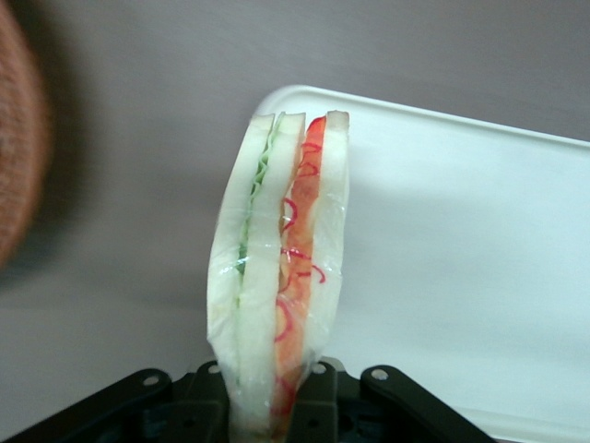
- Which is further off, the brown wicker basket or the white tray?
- the white tray
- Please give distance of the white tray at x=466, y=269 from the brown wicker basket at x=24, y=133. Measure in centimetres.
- around 32.2 centimetres
